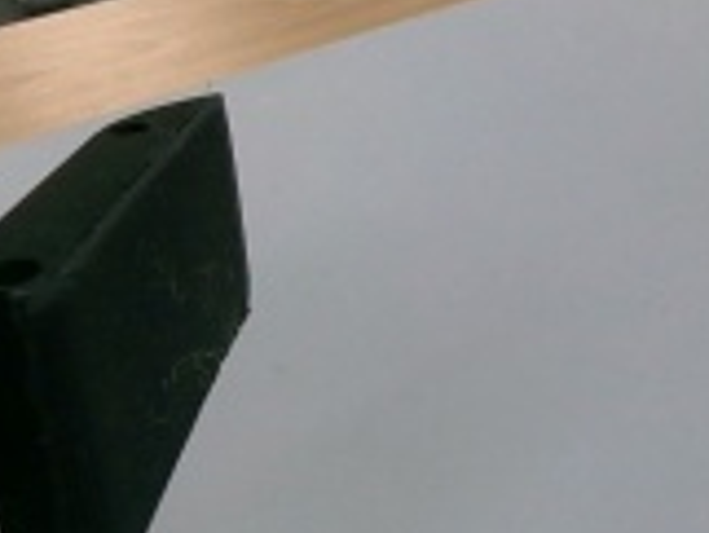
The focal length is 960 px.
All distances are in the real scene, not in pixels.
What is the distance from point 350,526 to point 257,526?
0.025m

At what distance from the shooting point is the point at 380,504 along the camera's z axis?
0.922ft

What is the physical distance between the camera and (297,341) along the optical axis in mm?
320

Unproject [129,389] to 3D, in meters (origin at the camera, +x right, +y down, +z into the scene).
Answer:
(-0.018, 0.010, 0.086)

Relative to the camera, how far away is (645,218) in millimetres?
352

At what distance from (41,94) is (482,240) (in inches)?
8.19

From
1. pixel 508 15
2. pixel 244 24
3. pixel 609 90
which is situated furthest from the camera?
pixel 244 24

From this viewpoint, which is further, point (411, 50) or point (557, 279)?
point (411, 50)

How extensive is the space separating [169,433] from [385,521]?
195 mm

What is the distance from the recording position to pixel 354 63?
41.4 cm

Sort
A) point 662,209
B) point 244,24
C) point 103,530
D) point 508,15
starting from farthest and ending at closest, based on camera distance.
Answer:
point 244,24 → point 508,15 → point 662,209 → point 103,530

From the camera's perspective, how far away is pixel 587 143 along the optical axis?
38.0 centimetres

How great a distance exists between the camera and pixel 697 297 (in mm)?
326

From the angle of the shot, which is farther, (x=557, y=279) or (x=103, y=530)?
(x=557, y=279)

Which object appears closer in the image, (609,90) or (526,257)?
(526,257)

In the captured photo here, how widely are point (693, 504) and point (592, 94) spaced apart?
0.631ft

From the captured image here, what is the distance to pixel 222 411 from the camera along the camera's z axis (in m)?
0.304

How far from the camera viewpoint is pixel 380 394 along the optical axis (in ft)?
1.002

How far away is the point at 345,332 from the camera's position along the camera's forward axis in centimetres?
32.1

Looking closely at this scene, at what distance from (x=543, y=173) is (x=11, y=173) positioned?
0.196m

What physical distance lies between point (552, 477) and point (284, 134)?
0.578ft

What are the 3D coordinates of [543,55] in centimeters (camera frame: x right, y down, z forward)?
(8.5, -9.5, 41.9)

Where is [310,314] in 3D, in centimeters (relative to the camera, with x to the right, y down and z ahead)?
(-1.3, 1.6, 32.7)
